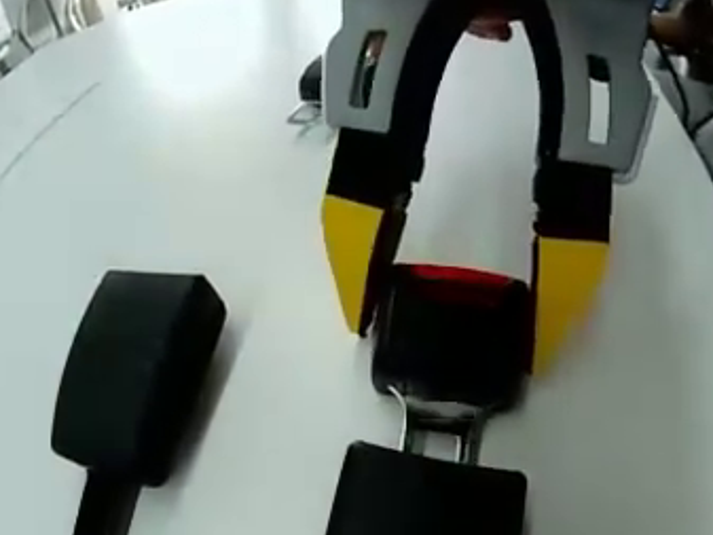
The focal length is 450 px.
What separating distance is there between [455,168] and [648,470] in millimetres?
168

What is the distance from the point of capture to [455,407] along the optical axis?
130 millimetres

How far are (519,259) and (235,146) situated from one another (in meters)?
0.173

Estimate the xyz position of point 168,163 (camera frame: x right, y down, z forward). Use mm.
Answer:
(-114, -69, 256)

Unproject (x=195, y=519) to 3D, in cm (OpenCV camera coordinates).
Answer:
(-5.4, 7.8, 12.2)

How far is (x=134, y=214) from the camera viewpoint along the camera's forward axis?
0.746 feet

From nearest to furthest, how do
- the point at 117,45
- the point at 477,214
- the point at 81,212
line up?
the point at 477,214 < the point at 81,212 < the point at 117,45

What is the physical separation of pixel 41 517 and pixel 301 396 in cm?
11.8

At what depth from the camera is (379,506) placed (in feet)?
0.300

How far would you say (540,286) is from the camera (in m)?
0.125

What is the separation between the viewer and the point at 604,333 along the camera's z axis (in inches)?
6.16

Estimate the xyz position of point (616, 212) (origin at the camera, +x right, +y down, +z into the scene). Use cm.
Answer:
(13.1, -3.6, 20.3)

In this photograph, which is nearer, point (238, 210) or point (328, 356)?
point (328, 356)

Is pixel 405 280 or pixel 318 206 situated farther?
pixel 318 206

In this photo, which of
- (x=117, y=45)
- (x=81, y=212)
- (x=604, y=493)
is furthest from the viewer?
(x=117, y=45)

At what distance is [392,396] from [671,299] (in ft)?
0.447

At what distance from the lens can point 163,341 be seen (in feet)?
0.442

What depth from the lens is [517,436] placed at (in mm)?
132

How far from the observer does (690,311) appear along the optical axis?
0.530ft

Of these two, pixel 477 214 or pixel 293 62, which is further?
pixel 293 62

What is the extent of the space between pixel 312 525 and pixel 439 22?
164 millimetres

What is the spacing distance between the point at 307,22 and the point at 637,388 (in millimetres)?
443

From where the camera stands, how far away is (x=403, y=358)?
0.134 m
